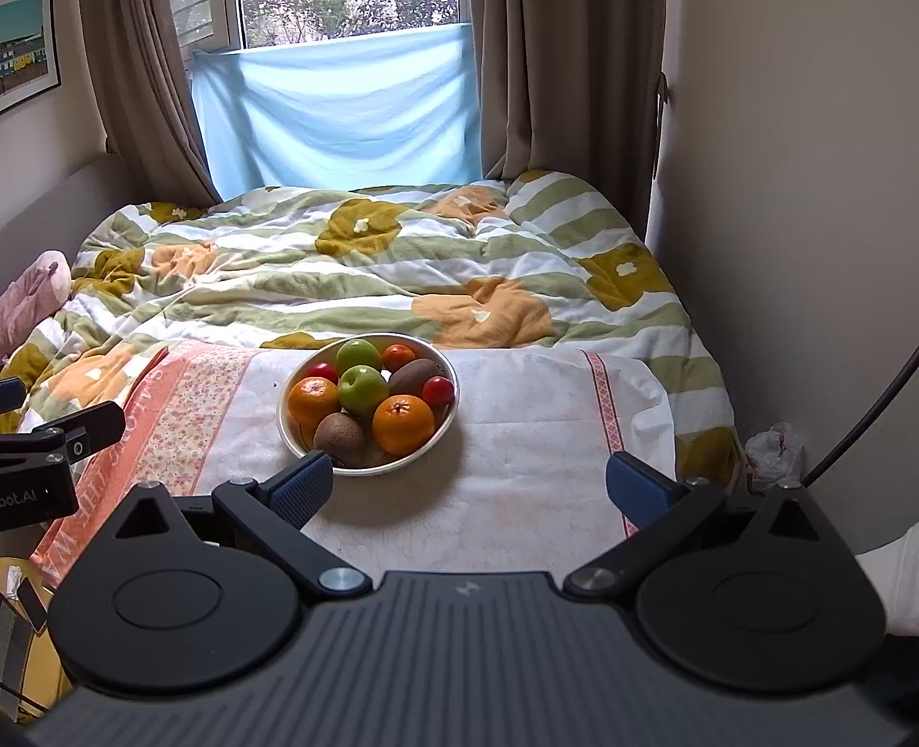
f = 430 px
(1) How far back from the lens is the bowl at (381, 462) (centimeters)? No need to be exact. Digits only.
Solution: 42
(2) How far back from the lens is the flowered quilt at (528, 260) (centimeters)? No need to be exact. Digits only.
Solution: 96
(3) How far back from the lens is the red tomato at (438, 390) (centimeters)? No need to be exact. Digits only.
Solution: 43
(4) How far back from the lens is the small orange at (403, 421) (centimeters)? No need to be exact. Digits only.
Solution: 40
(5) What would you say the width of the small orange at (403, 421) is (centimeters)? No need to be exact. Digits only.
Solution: 6
